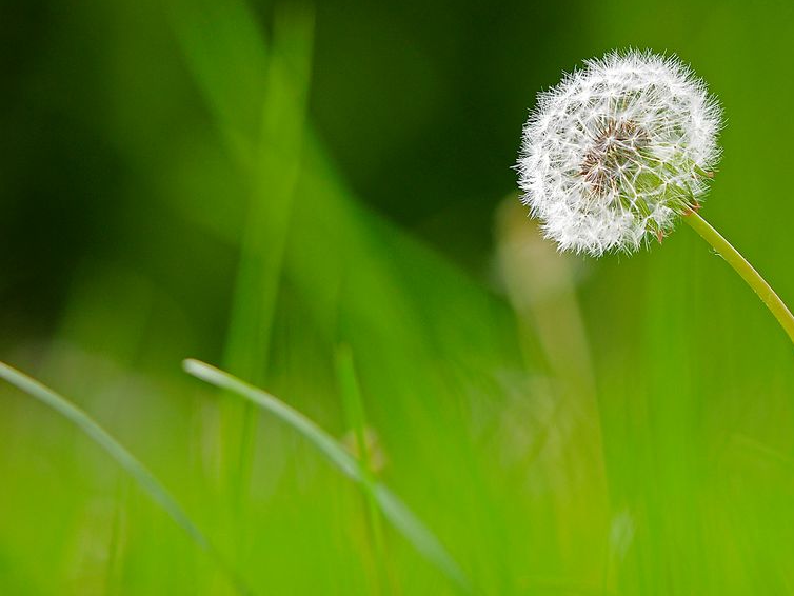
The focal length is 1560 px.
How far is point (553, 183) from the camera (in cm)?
28.7
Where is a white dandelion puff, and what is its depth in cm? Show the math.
Position in the image: (619, 152)
Edges: (541, 227), (693, 74)
Size in the image = sqrt((693 - 541)^2 + (227 - 74)^2) = 216 px
Physical size: about 3.9 cm
Depth = focal length * physical size / size in the image = 1560 * 3.9 / 216 = 28.2 cm
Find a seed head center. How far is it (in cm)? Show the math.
Position in the image: (614, 155)
Edges: (592, 189), (635, 122)
Size in the image = sqrt((635 - 592)^2 + (189 - 122)^2) = 80 px
Physical size: about 1.4 cm
Depth = focal length * physical size / size in the image = 1560 * 1.4 / 80 = 27.3 cm
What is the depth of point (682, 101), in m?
0.288
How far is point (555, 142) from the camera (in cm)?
28.7
